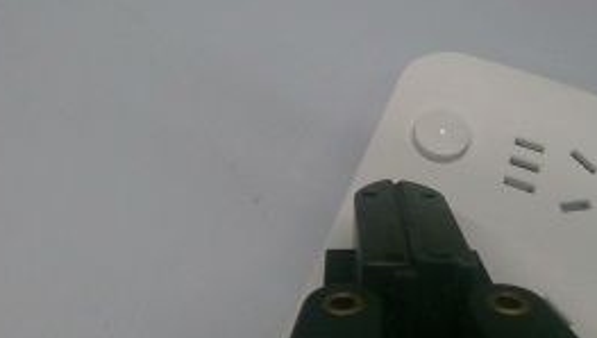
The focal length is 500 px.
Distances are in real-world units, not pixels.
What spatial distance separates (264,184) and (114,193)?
0.05 m

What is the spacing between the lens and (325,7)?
20.5 centimetres

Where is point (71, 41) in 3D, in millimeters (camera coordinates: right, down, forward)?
(-86, -48, 198)

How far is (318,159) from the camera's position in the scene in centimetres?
16.6

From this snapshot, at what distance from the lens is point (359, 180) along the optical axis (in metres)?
0.11

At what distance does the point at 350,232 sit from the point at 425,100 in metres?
0.05

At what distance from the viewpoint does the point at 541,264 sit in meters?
0.11

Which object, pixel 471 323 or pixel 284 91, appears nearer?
pixel 471 323

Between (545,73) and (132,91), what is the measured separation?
0.15 m

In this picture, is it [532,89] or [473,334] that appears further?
[532,89]

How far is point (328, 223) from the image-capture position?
0.15m

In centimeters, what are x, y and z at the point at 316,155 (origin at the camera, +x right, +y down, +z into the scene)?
(0.7, -0.4, 16.7)

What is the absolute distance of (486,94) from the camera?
13.8cm

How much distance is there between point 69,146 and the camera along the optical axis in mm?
172

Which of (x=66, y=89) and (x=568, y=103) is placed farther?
(x=66, y=89)

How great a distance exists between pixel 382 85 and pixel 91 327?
0.406ft

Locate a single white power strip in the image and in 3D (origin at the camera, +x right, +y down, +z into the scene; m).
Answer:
(539,193), at (0.061, 0.006, 0.120)

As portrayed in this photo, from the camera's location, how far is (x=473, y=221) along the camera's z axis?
117 mm
